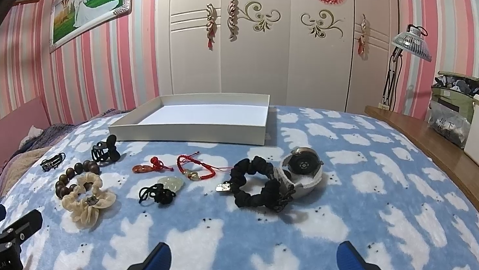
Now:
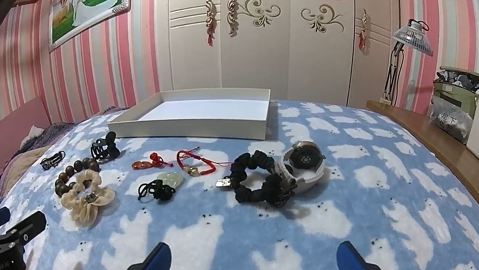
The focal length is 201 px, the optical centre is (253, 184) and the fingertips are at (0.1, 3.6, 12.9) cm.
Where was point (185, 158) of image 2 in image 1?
[185, 163]
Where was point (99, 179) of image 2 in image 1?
[100, 182]
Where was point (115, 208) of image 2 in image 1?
[116, 211]
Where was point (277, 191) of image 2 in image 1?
[275, 196]
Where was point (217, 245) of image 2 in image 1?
[217, 248]
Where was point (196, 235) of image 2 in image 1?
[196, 238]
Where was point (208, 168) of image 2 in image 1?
[208, 173]
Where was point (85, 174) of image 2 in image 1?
[86, 176]
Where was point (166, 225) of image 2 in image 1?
[167, 229]
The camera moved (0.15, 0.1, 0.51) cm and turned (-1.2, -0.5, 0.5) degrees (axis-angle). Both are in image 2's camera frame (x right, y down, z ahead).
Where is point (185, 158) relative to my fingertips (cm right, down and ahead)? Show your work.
Same point in image 1: (185, 163)
Lens distortion: small
Without the rotation = (185, 163) rotated by (1.2, 0.5, -0.5) degrees = (187, 159)
Parallax in x = 187 - 185 = 2 px, too small to triangulate
Estimated depth ~ 28.3 cm
Right of the camera ~ -10.0 cm
Down from the camera ~ -3.7 cm
From the fingertips = (right, down, depth) - fingertips = (-10.0, -3.7, 28.3) - (0.1, 3.6, 12.9) = (-10.1, -7.3, 15.4) cm
Would closing now pinch that exact spot? no
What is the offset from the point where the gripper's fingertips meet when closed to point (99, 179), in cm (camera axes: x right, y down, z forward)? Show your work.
Same point in image 1: (100, 182)
Lens distortion: too large to triangulate
Estimated depth ~ 20.1 cm
Right of the camera ~ -19.5 cm
Down from the camera ~ -0.6 cm
From the fingertips = (right, down, depth) - fingertips = (-19.5, -0.6, 20.1) - (0.1, 3.6, 12.9) = (-19.6, -4.2, 7.2) cm
Would closing now pinch that exact spot? no
